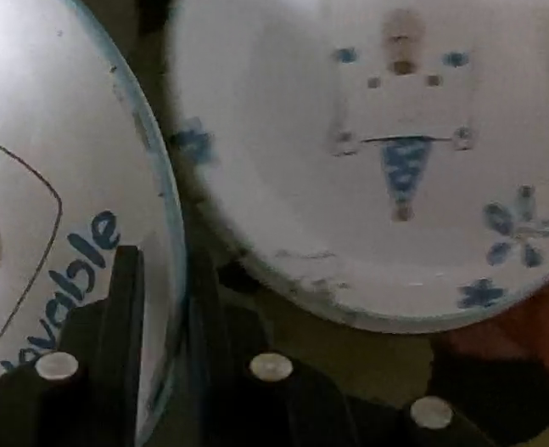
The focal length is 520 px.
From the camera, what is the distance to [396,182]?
191 millimetres

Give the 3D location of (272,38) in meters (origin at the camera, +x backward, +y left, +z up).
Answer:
(-0.187, -0.001, 0.068)

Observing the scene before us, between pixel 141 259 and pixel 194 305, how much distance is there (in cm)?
2.2

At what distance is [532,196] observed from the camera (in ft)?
0.59

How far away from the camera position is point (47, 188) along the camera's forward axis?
0.13 metres

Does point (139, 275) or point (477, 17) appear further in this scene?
point (477, 17)

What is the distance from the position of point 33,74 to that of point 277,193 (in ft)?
0.32

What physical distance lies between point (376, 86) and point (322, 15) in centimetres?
3.3

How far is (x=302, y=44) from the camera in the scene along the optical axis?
7.36 inches

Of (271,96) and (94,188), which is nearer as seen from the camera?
(94,188)

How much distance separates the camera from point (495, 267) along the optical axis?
18.0cm

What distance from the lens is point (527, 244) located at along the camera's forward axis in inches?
7.02

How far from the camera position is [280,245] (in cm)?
17.9

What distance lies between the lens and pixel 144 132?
0.366ft

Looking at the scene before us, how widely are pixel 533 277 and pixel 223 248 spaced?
12.9 centimetres

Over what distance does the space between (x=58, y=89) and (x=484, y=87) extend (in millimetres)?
149

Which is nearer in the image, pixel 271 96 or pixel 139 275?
pixel 139 275

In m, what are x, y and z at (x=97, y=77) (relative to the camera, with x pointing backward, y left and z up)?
(-0.115, 0.042, 0.034)

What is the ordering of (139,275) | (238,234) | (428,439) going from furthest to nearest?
1. (238,234)
2. (139,275)
3. (428,439)

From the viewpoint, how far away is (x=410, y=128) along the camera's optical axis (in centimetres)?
18.8

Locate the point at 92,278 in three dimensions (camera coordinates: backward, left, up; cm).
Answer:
(-13.5, 4.8, -1.6)

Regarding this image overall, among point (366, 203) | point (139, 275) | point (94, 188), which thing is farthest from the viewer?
point (366, 203)

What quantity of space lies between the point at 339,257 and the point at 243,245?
0.125ft
